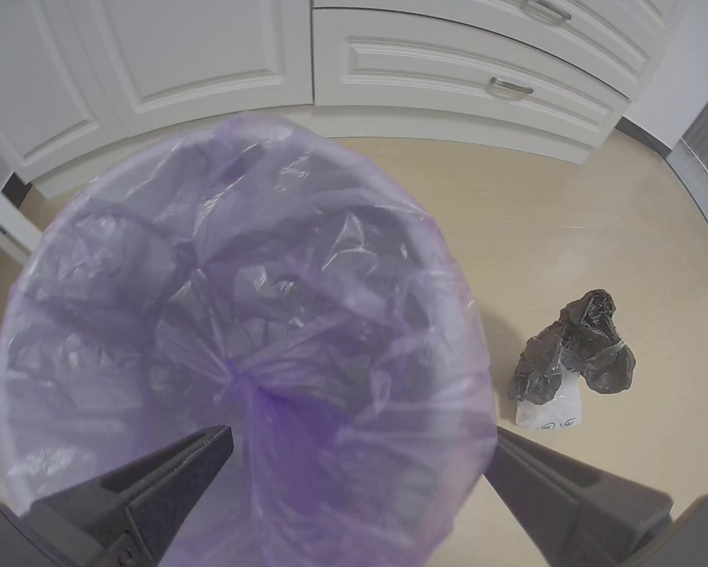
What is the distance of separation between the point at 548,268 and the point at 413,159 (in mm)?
340

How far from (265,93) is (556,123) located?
2.209 feet

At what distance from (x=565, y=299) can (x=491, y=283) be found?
156mm

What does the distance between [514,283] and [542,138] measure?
47.5 centimetres

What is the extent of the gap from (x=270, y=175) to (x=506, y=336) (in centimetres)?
36.3

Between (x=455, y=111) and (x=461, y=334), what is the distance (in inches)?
23.09

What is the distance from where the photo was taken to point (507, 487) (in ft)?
0.198

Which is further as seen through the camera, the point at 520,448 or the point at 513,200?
the point at 513,200

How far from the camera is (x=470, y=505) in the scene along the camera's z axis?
231mm

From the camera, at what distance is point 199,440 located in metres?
0.067

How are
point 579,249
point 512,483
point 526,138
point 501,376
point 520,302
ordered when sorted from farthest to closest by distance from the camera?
point 526,138 > point 579,249 > point 520,302 > point 501,376 > point 512,483

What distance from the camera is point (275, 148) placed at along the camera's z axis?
121 millimetres

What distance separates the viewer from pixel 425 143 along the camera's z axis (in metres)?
0.547

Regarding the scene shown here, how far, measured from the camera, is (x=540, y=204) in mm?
490

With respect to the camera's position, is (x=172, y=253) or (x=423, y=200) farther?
(x=423, y=200)

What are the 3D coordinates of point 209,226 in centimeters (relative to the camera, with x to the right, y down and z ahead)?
(-8.5, -3.5, 13.9)

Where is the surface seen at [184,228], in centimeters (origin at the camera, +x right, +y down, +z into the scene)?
(-10.4, -3.5, 14.0)

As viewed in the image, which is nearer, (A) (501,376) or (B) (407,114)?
(A) (501,376)

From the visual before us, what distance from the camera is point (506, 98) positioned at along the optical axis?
44.8cm

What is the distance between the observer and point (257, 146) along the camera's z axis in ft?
0.400

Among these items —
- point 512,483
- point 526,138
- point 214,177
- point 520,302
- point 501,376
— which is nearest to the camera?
point 512,483

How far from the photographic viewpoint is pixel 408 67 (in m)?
0.394

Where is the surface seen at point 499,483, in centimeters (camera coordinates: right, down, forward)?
(4.9, 6.5, 6.4)
